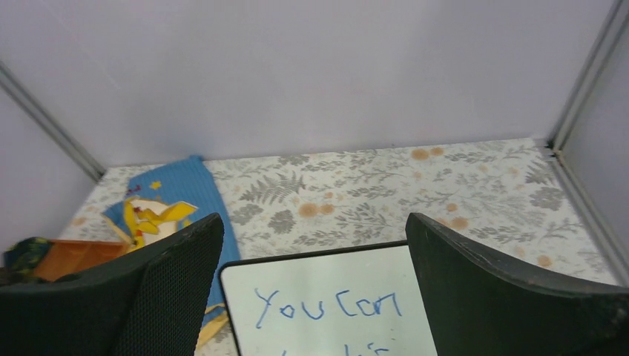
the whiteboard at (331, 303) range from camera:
396mm
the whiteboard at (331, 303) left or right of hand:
Right
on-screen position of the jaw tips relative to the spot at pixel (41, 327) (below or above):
Above
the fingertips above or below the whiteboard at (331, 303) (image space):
Above
